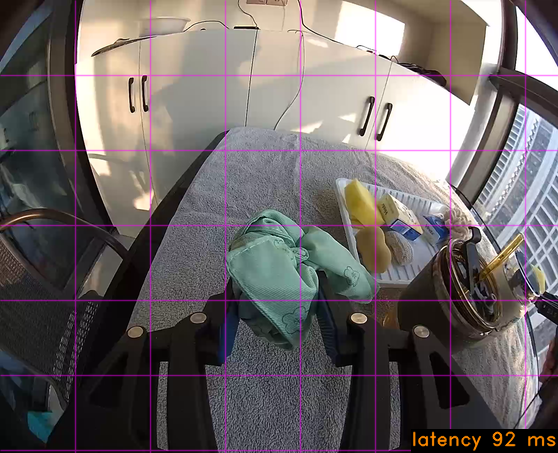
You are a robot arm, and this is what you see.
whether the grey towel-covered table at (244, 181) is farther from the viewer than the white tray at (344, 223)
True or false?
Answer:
True
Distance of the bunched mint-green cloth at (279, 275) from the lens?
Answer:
8.9 centimeters
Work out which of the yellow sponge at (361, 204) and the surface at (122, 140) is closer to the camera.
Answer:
The yellow sponge at (361, 204)
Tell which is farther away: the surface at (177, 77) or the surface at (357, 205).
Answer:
The surface at (177, 77)
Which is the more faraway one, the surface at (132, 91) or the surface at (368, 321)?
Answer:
The surface at (132, 91)
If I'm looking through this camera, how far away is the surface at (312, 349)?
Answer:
16.6 centimeters
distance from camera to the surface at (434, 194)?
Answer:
43.7 centimeters
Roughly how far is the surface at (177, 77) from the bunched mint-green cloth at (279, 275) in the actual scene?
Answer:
68.4 centimeters
